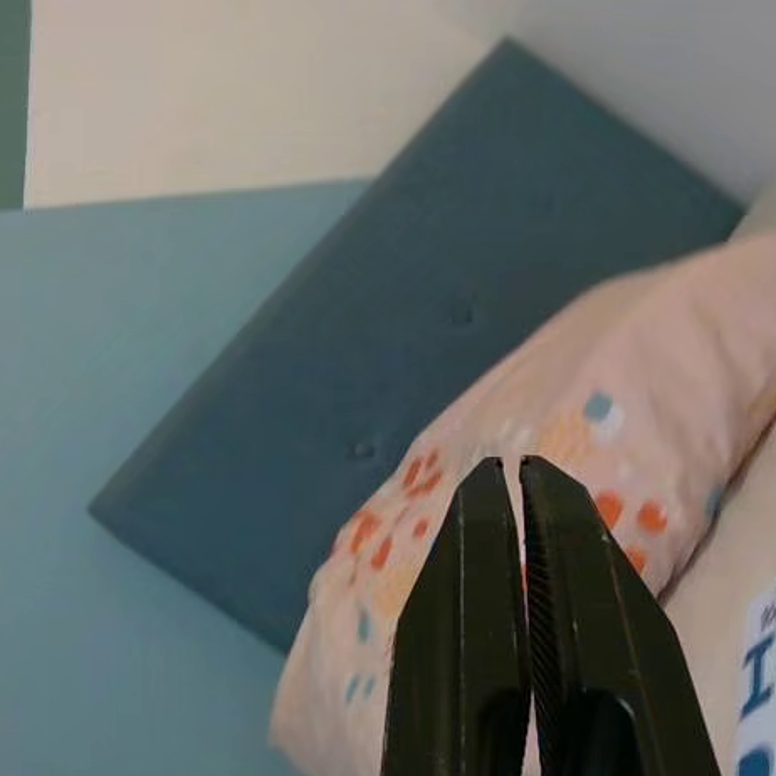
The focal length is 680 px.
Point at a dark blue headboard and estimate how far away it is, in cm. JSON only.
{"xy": [524, 197], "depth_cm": 92.9}
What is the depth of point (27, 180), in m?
0.893
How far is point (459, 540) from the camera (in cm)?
8.4
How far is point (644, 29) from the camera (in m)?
0.883
